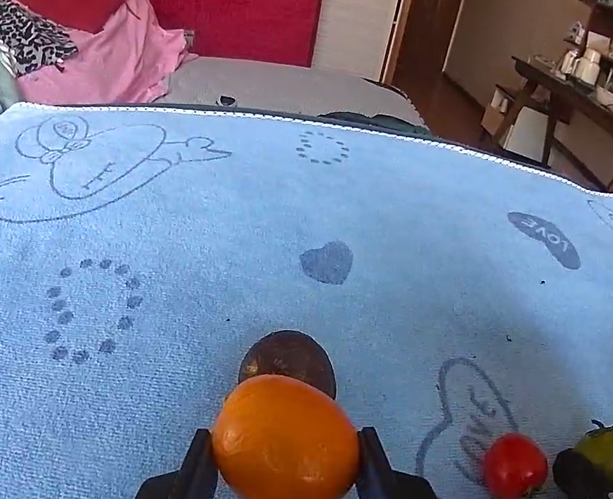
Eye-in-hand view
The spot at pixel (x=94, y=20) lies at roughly 1.268 meters from the camera.
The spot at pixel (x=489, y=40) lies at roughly 3.797 meters from the camera.
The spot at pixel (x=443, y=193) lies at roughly 0.358 meters from the camera.
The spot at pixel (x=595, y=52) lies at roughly 1.737 meters from the camera.
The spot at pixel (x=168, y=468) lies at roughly 0.137 meters from the camera.
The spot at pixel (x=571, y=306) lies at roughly 0.267 meters from the camera.
